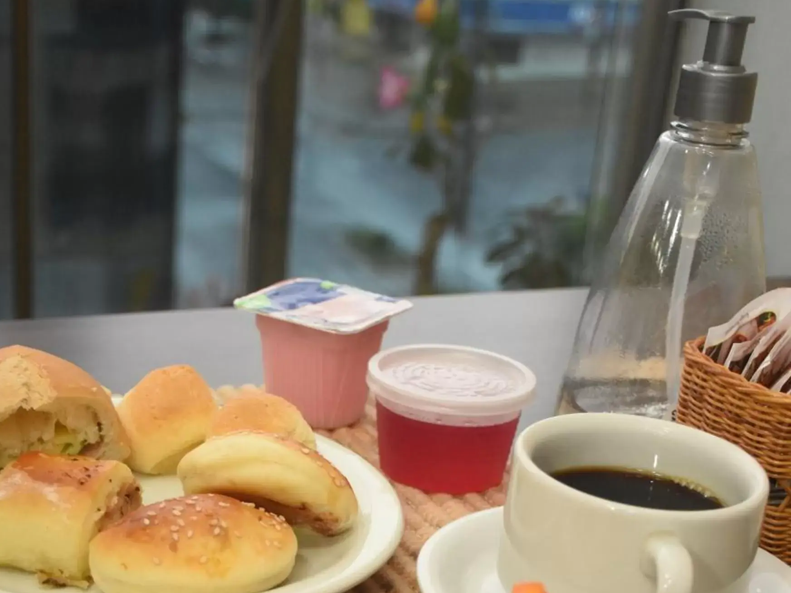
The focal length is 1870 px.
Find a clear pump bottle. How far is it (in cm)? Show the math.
Position in the image: (677, 238)
Edge pixels: (620, 409), (750, 17)
Size in pixels = √((750 - 620)² + (409 - 17)²) = 413 px
Physical size ≈ 17.9 cm
Depth = focal length · physical size / size in pixels = 1870 · 17.9 / 413 = 81.0 cm
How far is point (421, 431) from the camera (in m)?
0.782
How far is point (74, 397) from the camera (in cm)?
72.7
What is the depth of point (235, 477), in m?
0.690
